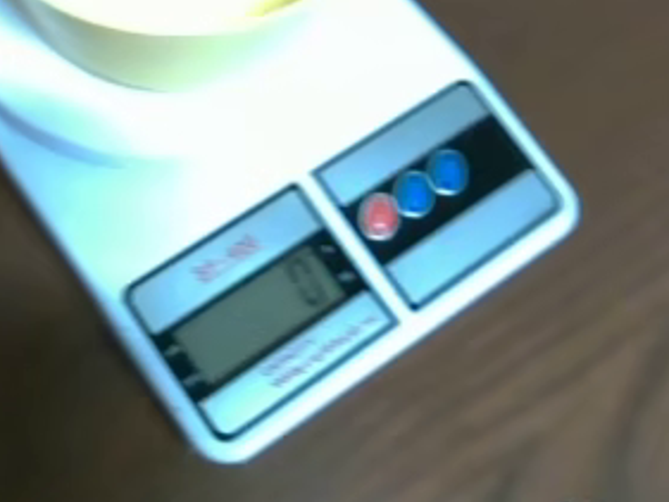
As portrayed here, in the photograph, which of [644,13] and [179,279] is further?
[644,13]

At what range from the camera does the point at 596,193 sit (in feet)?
0.983

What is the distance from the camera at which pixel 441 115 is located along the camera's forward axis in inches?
10.78

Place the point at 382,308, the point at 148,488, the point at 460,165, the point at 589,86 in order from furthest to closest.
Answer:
the point at 589,86, the point at 460,165, the point at 382,308, the point at 148,488

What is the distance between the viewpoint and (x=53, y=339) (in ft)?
0.774

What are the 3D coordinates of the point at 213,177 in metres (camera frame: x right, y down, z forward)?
(-0.039, -0.024, 0.245)

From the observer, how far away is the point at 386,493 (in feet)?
0.791

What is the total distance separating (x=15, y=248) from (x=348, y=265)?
0.361 feet

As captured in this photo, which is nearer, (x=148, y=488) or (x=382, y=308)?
(x=148, y=488)

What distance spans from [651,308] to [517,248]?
0.179 feet

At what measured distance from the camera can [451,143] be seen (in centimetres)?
27.1

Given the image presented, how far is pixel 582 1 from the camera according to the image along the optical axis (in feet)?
1.096

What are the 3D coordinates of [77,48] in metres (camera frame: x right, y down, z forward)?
(-0.073, -0.058, 0.214)

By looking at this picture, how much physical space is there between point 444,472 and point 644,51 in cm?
18.6

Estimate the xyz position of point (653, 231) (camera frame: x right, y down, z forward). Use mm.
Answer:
(108, -6, 298)

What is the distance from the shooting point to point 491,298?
27.4cm

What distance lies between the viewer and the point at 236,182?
24.7 centimetres

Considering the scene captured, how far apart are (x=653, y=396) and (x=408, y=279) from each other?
9.0 centimetres

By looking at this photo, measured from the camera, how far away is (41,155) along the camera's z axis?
23.6cm

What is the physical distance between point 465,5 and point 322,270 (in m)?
0.138

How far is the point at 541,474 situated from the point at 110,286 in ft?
0.478

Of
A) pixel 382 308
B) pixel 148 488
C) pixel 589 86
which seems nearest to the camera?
pixel 148 488
